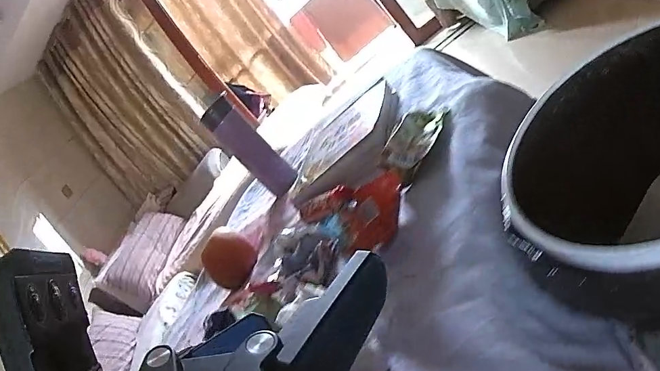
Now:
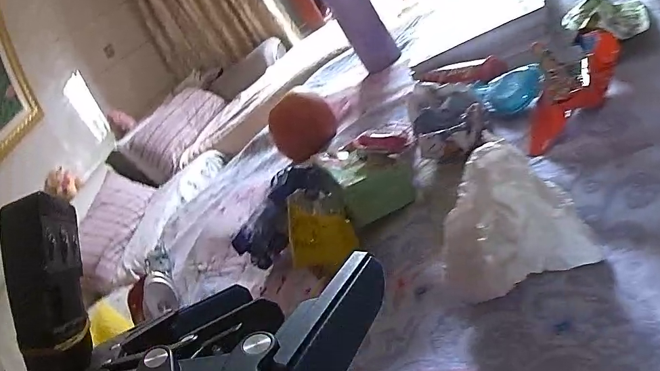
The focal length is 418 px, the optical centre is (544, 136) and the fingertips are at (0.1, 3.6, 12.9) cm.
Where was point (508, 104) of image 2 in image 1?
[342, 239]
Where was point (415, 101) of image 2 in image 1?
[282, 245]
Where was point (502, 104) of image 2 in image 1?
[339, 239]
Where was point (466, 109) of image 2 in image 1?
[313, 249]
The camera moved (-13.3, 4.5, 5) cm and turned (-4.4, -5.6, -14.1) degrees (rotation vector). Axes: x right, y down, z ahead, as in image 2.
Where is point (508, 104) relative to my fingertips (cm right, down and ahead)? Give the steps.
Same point in image 1: (342, 239)
Lens distortion: too large to triangulate
Depth by eye ≈ 30.4 cm
Right of the camera = (x - centre x) * depth / focal length = (508 - 544) * 30.4 / 418 = -2.6 cm
Down from the camera = (y - centre y) * depth / focal length = (104 - 136) * 30.4 / 418 = -2.3 cm
From the fingertips = (right, down, depth) - fingertips = (-2.6, -2.3, 30.4) - (0.1, 3.6, 12.9) = (-2.7, -5.9, 17.5) cm
Between the fingers? no
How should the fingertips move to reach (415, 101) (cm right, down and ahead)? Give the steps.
Same point in image 1: (282, 245)
Lens distortion: too large to triangulate
Depth by eye ≈ 30.0 cm
Right of the camera ≈ -9.5 cm
Down from the camera ≈ -2.6 cm
From the fingertips = (right, down, depth) - fingertips = (-9.5, -2.6, 30.0) - (0.1, 3.6, 12.9) = (-9.6, -6.2, 17.1) cm
Between the fingers? no
